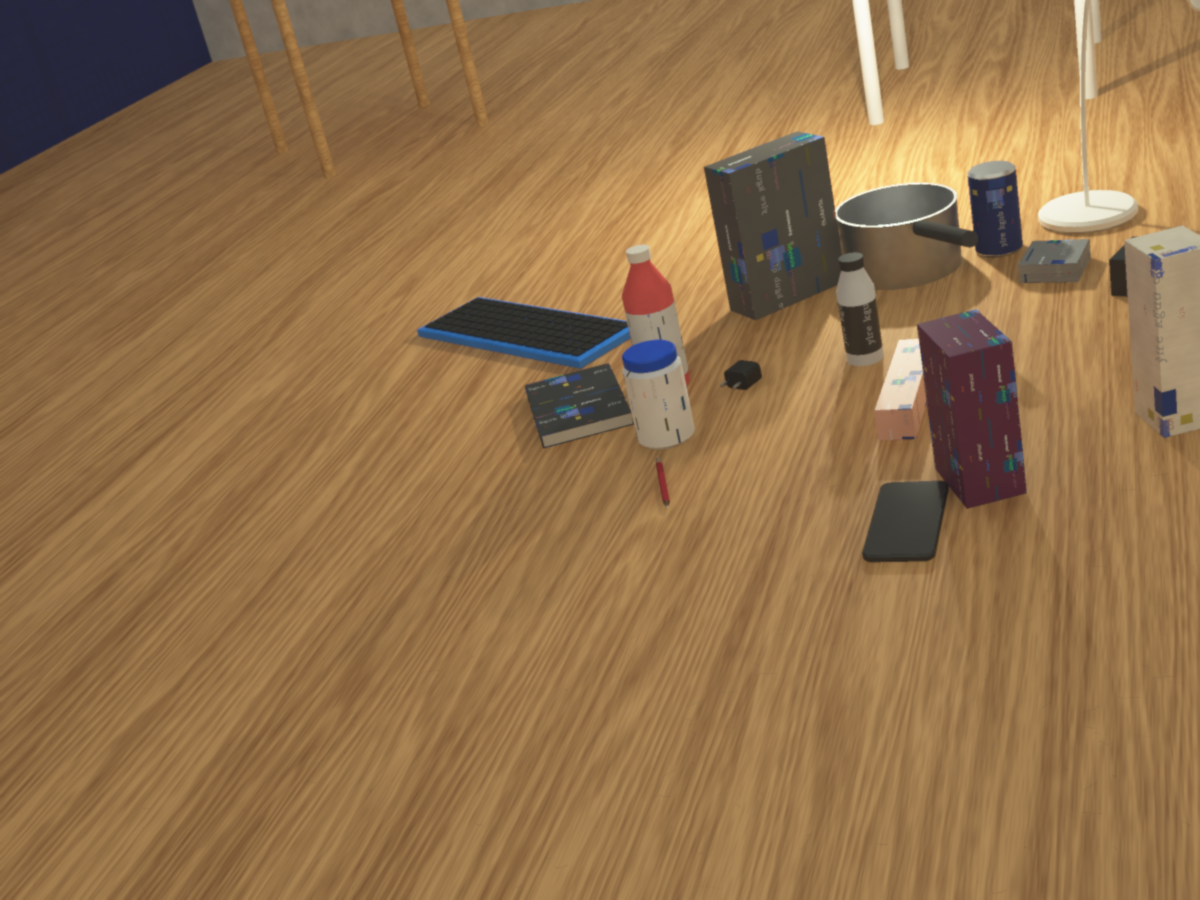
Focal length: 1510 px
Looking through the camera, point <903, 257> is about 207 cm away.
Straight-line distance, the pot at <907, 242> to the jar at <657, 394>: 50 cm.
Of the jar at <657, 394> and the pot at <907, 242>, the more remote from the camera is the pot.
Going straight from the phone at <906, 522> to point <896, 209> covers 81 cm.
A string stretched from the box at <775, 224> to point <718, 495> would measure 54 cm.
